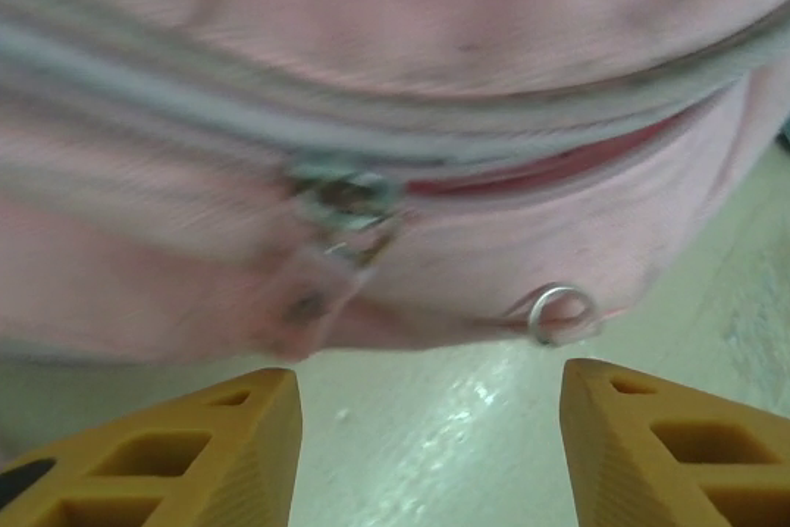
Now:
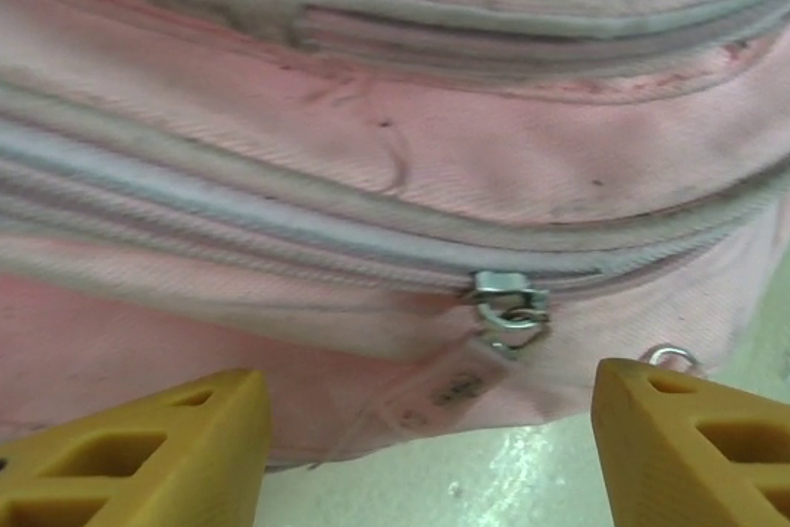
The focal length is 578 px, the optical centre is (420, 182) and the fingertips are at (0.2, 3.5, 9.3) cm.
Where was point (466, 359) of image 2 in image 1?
[308, 269]
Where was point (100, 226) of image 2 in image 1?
out of view
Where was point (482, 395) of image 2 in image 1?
[331, 311]
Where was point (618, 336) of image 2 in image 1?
[500, 264]
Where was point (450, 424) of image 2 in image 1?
[304, 345]
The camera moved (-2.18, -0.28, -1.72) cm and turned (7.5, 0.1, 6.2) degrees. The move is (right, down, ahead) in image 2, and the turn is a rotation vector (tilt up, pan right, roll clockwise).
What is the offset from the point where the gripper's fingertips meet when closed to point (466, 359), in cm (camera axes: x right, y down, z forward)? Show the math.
In image 1: (308, 269)
Lens distortion: small
Without the rotation = (308, 269) rotated by (-7.5, -0.1, -6.2) degrees = (318, 360)
Shift in x = 318 - 466 = -148 px
Pixels from centre = 318 - 420 = -102 px
Depth = (focal length · move right - pixels from centre · move ahead) / shift = (578 · (-2.18) - (-102) · (-1.72)) / (-148) = (-1260.04 - 175.44) / (-148) = -1435.48 / (-148) = 9.7 cm
Right of the camera = (x - centre x) · depth / focal length = (466 - 420) · 9.7 / 578 = 0.8 cm
Down from the camera = (y - centre y) · depth / focal length = (359 - 182) · 9.7 / 578 = 3.0 cm
Offset = (right, down, depth) - fingertips = (0.8, 3.0, 9.7) - (0.2, 3.5, 9.3) = (0.6, -0.5, 0.4) cm
Would the fingertips close on that exact spot? maybe
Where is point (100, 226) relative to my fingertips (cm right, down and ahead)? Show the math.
In image 1: out of view, so can't triangulate
Depth ≈ 7.7 cm
Right of the camera = (x - centre x) · depth / focal length = (100 - 420) · 7.7 / 578 = -4.3 cm
Down from the camera = (y - centre y) · depth / focal length = (226 - 182) · 7.7 / 578 = 0.6 cm
Offset = (right, down, depth) - fingertips = (-4.3, 0.6, 7.7) - (0.2, 3.5, 9.3) = (-4.5, -2.9, -1.6) cm
Would the fingertips close on that exact spot? no
